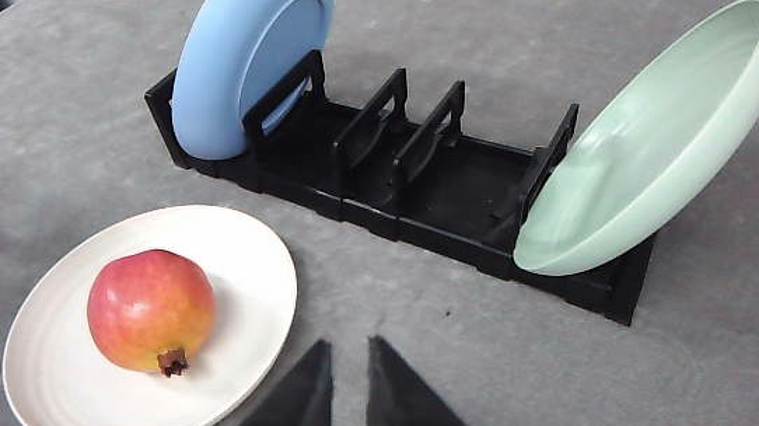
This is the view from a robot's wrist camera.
Q: Suppose the red fruit seen at (150, 301) gets the label 'larger item' and the plate seen at (91, 407) gets 'smaller item'. Is that labeling mistaken?
A: Yes
Q: Suppose the picture is rotated 270 degrees counterclockwise. Is the plate seen at (91, 407) then in the top or bottom half?
A: Top
Q: Someone mistakenly called the bigger of these two the smaller one. Which did they call smaller, the plate seen at (91, 407) or the red fruit seen at (150, 301)?
A: The plate
Q: If each half of the frame held a separate inventory, which half's inventory, right or left, would contain the plate seen at (91, 407)?
A: Left
Q: Is there more horizontal room between the red fruit seen at (150, 301) and the right edge of the photo than between it and the left edge?
A: Yes
